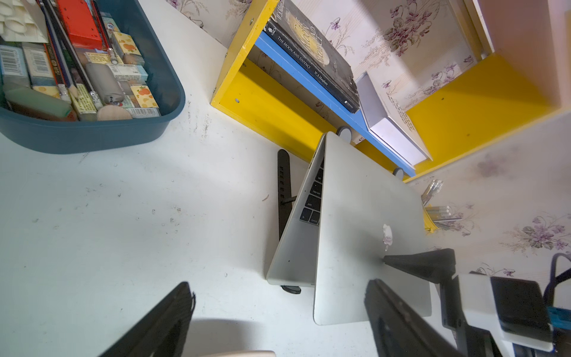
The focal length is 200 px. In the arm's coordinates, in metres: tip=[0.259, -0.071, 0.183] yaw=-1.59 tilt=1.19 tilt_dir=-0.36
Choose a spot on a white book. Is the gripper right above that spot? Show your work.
White book: at (387, 120)
Spot straight below the gripper: (172, 307)
Error right in the picture ≈ 0.270 m
Error up in the picture ≈ 0.300 m
Picture right, in the arm's axes = (cos(yaw), sin(yaw)) = (cos(-1.59), sin(-1.59)) = (-0.019, -1.000)
Picture up, in the arm's axes = (-sin(yaw), cos(yaw)) = (1.000, -0.019)
Move = error right × picture right + error up × picture up = 0.270 × (-0.019, -1.000) + 0.300 × (1.000, -0.019) = (0.295, -0.276) m
New position = tip + move = (0.259, -0.071) + (0.295, -0.276) = (0.554, -0.347) m
Length of the move = √(0.295² + (-0.276)²) = 0.404 m
Lined up (within 0.02 m)? 0.404 ≥ 0.02, so no
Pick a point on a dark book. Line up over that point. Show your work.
Dark book: at (290, 29)
Spot straight below the gripper: (172, 307)
Error right in the picture ≈ 0.029 m
Error up in the picture ≈ 0.344 m
Picture right, in the arm's axes = (cos(yaw), sin(yaw)) = (cos(-1.59), sin(-1.59)) = (-0.019, -1.000)
Picture up, in the arm's axes = (-sin(yaw), cos(yaw)) = (1.000, -0.019)
Move = error right × picture right + error up × picture up = 0.029 × (-0.019, -1.000) + 0.344 × (1.000, -0.019) = (0.343, -0.036) m
New position = tip + move = (0.259, -0.071) + (0.343, -0.036) = (0.602, -0.107) m
Length of the move = √(0.343² + (-0.036)²) = 0.345 m
Lined up before moving (within 0.02 m)? 0.345 ≥ 0.02, so no
